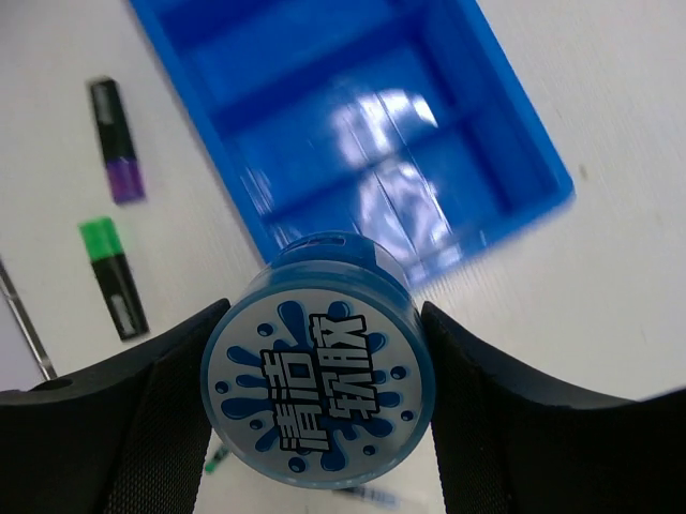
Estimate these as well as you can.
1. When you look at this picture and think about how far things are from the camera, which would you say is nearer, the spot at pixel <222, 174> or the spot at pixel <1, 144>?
spot at pixel <222, 174>
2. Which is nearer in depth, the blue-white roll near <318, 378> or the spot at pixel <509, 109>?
blue-white roll near <318, 378>
